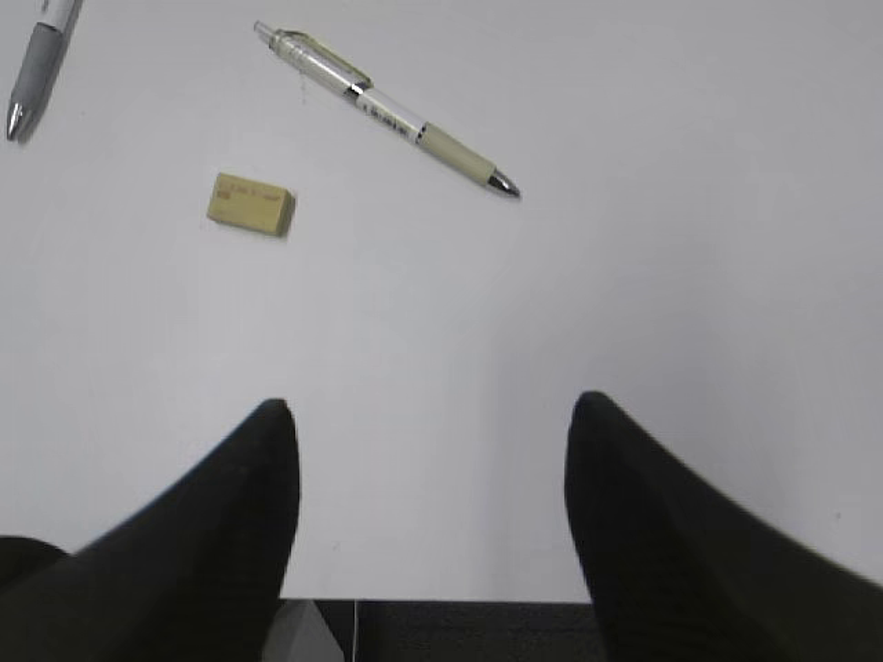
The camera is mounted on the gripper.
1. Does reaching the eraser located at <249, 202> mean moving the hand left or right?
left
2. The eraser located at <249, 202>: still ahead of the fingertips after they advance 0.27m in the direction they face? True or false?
False
